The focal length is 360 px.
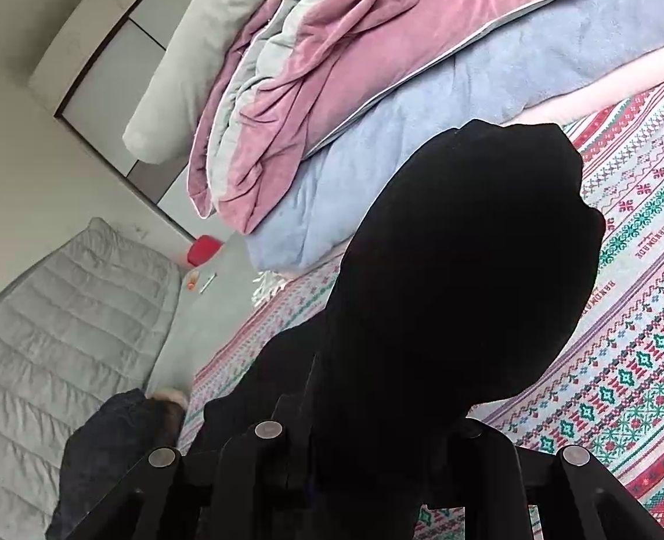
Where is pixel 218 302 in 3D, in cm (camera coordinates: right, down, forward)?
(-36.3, 10.4, 110.0)

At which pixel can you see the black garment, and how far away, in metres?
[461,303], 0.065 metres

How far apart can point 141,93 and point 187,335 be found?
1.700m

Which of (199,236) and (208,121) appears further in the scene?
(199,236)

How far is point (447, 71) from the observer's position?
0.391 metres

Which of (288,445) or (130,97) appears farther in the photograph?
(130,97)

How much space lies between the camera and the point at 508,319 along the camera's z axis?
6.3cm

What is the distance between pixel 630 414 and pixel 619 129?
32.8 cm

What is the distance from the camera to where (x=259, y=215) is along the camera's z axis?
556 mm

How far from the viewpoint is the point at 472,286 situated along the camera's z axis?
0.208 feet

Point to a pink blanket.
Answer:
(397, 13)

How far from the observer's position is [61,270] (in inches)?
45.34

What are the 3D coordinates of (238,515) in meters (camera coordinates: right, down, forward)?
(-0.018, 0.045, 0.053)

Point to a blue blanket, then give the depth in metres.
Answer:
(542, 59), 0.314 metres

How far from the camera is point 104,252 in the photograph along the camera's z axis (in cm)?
142.3

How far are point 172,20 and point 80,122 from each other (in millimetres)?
931

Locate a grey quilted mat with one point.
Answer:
(32, 355)

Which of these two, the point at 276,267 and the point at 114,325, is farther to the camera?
the point at 114,325

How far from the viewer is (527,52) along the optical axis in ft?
1.048

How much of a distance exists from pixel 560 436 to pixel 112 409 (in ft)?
2.541

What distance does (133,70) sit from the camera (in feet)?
5.816
